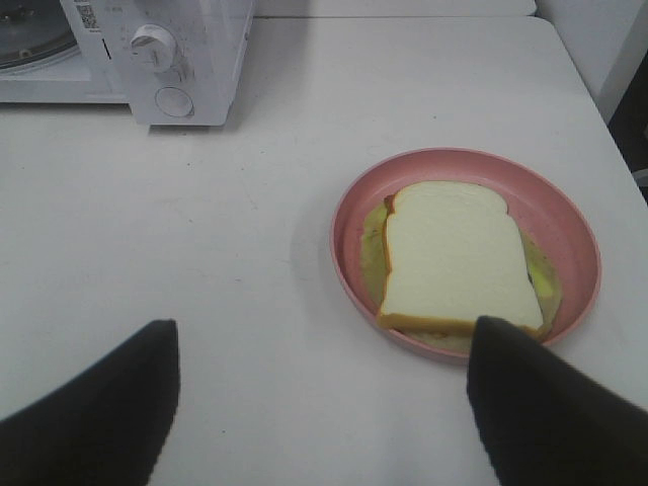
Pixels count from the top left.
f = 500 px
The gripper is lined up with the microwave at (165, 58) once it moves 0.130 m left and 0.048 m up.
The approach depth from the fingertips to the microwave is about 0.367 m.
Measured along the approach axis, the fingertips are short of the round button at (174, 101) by 0.411 m.
